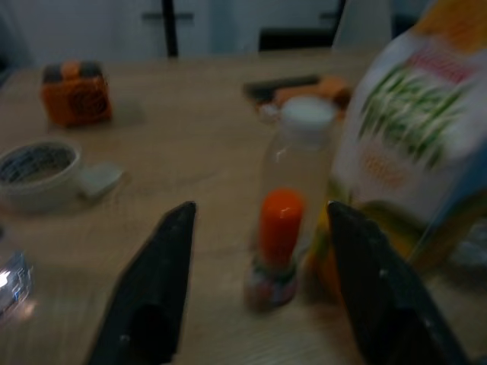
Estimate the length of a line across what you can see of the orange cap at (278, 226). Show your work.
Physical size ≈ 2.2 cm
Edges: (260, 223), (298, 231)
Size in pixels = sqrt((298 - 260)^2 + (231 - 223)^2) = 39 px
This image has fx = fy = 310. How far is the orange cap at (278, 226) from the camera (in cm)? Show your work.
Distance = focal length * physical size / size in pixels = 310 * 2.2 / 39 = 17.5 cm
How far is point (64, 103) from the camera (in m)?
0.382
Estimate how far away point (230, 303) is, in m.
0.231
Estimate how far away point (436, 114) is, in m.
0.119
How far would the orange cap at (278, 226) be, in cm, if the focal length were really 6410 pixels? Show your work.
Distance = focal length * physical size / size in pixels = 6410 * 2.2 / 39 = 361.6 cm
